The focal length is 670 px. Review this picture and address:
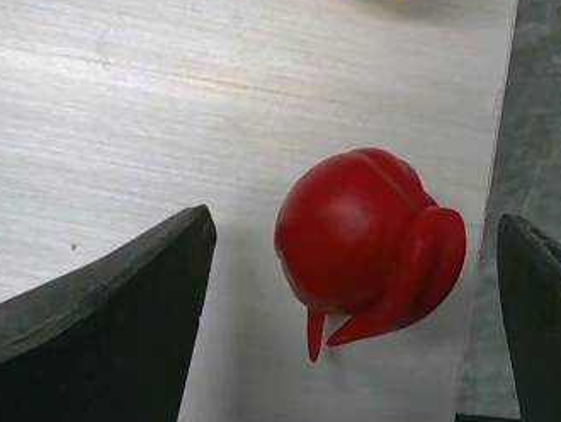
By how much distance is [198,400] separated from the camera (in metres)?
0.172

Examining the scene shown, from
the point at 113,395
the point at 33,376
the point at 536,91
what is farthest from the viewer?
the point at 536,91

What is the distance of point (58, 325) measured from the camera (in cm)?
9.0

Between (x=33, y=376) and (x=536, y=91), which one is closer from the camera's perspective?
(x=33, y=376)

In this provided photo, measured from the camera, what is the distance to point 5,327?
0.293 feet

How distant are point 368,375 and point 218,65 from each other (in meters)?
0.087

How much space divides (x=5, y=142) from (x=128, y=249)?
7.2 centimetres

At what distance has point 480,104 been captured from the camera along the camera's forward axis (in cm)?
16.8

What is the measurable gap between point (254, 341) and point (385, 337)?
0.033 metres

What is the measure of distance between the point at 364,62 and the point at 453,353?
0.078 meters

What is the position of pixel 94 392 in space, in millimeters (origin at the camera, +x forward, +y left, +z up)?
(96, 24, -24)

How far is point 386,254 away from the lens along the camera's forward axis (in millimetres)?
121

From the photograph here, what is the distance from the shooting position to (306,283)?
0.130 meters

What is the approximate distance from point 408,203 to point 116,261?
0.052m

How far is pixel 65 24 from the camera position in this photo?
0.175 metres

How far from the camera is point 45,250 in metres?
0.175

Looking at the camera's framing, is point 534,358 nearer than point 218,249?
Yes

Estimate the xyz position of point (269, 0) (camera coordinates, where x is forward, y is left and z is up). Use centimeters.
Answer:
(17.2, 0.3, 5.5)

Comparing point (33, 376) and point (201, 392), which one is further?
point (201, 392)

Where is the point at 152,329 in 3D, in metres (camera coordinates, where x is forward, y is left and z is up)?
(0.117, 0.021, -0.019)

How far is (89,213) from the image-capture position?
174 millimetres

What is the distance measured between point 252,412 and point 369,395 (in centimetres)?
2.9

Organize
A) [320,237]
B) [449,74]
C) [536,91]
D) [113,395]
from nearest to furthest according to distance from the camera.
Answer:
[113,395] < [320,237] < [449,74] < [536,91]
